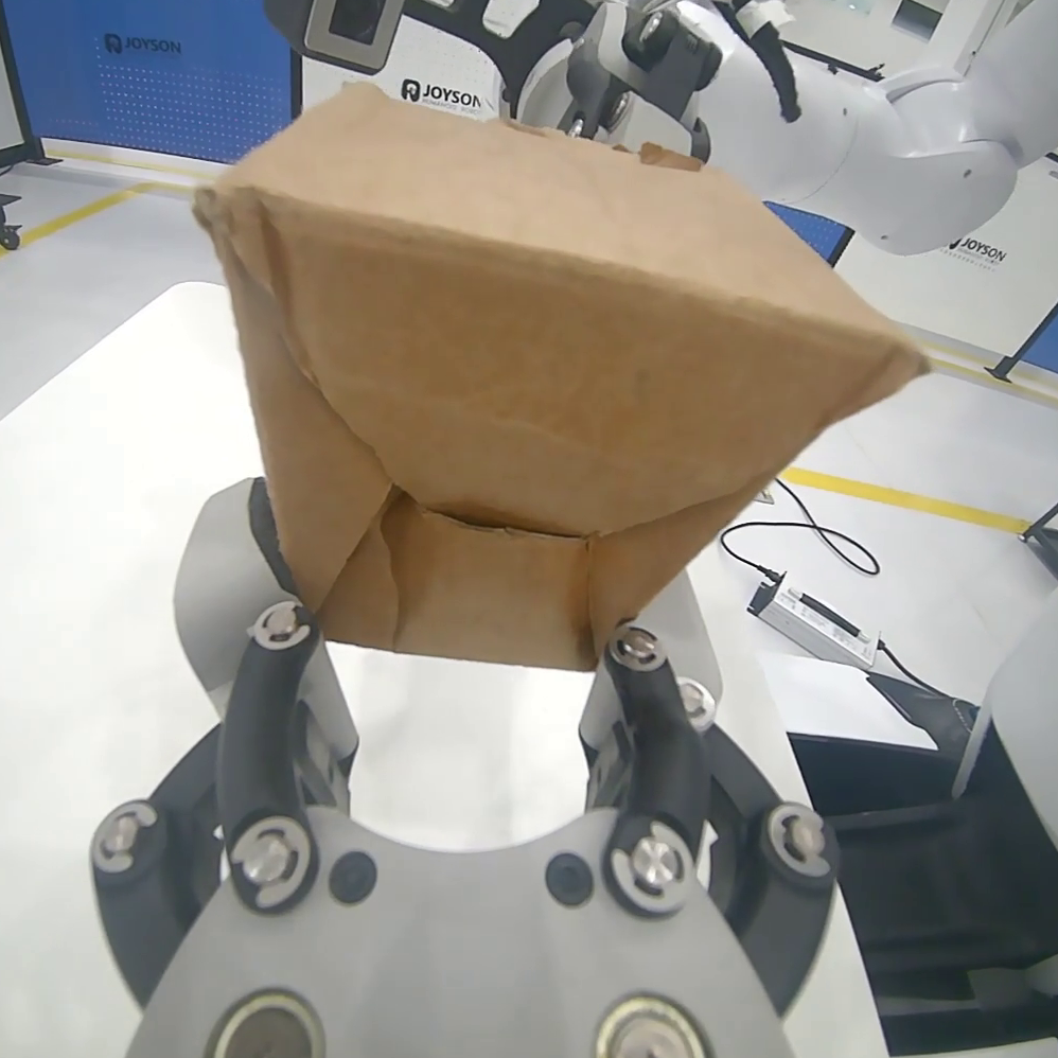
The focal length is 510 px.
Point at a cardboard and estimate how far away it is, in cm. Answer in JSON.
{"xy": [527, 362], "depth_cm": 5.5}
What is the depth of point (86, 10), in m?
2.152
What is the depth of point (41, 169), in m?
2.546
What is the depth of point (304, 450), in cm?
6.8
